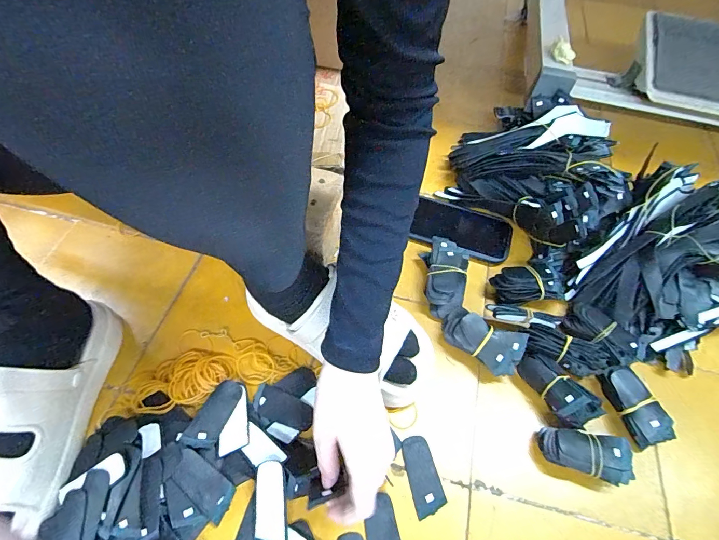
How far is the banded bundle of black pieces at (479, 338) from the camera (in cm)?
46.6
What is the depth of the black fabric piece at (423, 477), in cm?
40.0
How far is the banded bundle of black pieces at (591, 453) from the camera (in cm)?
40.3
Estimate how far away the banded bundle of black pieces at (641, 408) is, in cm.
42.9
